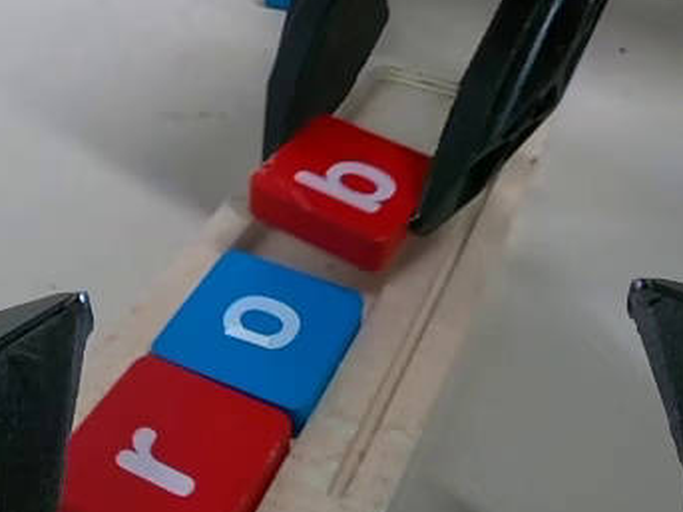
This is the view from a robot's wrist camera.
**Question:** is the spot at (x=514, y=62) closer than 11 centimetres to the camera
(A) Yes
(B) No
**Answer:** B

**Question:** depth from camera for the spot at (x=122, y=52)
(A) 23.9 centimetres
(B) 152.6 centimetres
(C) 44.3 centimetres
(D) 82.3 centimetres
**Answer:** A

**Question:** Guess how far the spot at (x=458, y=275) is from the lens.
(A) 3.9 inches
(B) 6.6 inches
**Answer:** B

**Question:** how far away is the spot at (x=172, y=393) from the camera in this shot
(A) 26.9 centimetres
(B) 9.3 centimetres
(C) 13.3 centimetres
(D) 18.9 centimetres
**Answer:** C

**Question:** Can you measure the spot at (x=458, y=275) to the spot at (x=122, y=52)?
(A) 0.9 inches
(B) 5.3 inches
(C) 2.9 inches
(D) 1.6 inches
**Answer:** B

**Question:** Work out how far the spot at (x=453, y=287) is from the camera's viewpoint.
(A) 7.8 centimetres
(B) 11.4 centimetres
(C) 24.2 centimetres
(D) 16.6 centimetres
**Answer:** D

